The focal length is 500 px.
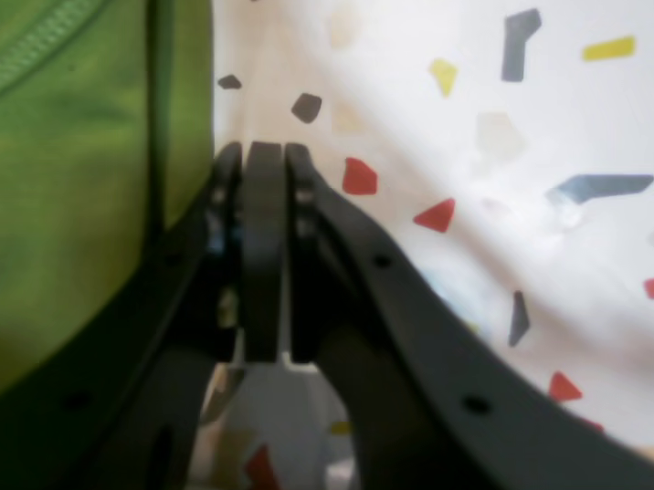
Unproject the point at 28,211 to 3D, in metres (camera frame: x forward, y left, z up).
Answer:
(0.121, 0.077, 0.009)

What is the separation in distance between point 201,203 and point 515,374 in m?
0.061

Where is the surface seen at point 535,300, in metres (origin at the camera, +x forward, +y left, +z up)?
(0.119, -0.046, -0.012)

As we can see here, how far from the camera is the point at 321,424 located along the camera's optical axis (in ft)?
0.425

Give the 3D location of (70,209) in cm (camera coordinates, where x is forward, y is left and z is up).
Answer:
(12.1, 6.5, 0.9)

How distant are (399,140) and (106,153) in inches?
2.79

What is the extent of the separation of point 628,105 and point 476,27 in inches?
1.38

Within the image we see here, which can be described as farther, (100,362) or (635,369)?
(635,369)

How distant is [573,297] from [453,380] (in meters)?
0.067

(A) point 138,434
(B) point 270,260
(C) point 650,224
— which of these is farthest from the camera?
(C) point 650,224

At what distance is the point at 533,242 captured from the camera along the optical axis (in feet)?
0.383

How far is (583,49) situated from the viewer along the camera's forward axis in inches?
4.27

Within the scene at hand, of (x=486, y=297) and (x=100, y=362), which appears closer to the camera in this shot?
(x=100, y=362)

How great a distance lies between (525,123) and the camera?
0.369 ft

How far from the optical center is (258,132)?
12.0 centimetres

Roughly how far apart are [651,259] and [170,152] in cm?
11.1

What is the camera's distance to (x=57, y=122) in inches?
4.59

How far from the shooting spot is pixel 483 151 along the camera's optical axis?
4.51 inches

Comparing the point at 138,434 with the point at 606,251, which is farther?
the point at 606,251

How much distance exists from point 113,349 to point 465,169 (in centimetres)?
8.4

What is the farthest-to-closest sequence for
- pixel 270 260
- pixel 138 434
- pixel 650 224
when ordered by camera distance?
pixel 650 224
pixel 270 260
pixel 138 434

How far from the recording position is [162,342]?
0.067 meters

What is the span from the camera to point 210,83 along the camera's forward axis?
120mm
